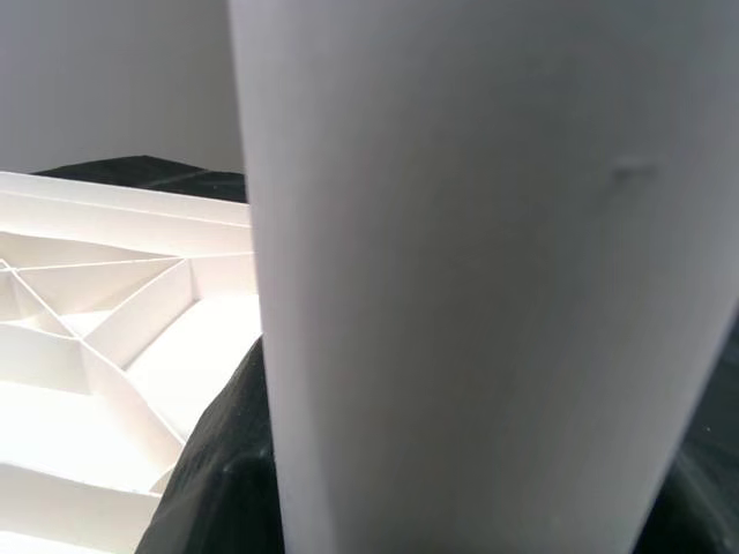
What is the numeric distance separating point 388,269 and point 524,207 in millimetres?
15

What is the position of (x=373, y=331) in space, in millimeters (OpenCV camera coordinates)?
(1, 7, 52)

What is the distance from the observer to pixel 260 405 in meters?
0.07

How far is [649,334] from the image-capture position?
0.05m

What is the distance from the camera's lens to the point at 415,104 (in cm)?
4.4

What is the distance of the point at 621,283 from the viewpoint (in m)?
0.05

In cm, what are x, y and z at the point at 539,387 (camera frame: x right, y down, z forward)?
(1.9, 1.3, 5.2)

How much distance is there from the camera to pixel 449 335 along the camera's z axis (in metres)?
0.05

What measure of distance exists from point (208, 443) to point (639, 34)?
0.217 ft

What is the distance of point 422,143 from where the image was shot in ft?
0.15

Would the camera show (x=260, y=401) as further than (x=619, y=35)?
Yes

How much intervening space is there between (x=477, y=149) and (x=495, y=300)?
15mm

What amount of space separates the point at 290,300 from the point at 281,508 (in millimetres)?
30

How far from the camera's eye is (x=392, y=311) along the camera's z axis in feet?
0.17

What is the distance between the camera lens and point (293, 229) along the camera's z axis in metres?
0.05

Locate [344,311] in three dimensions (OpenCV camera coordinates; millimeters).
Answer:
(-3, 4, 53)

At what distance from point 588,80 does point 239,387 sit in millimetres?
58

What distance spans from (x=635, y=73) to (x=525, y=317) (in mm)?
25

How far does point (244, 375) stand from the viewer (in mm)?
71

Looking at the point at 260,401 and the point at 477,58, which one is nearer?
the point at 477,58
